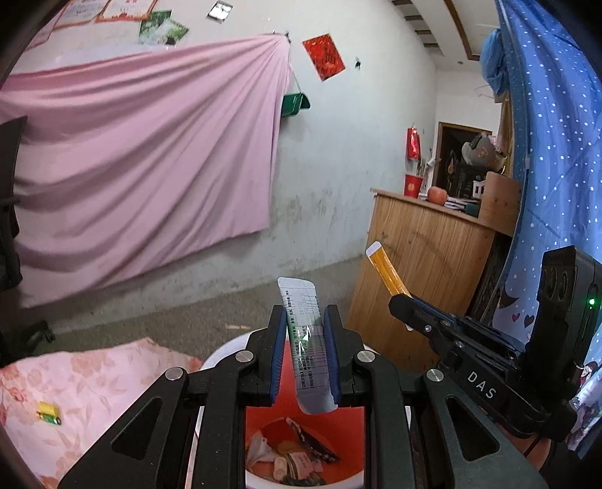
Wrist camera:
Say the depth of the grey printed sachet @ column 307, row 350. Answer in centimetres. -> 10.5 cm.
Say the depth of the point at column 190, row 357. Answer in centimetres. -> 33.2 cm.
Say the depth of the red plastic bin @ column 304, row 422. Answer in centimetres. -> 42.5 cm.
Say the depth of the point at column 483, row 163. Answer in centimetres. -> 90.6 cm.
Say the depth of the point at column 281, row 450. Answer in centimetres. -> 34.6 cm.
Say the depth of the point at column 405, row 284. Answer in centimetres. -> 66.7 cm.
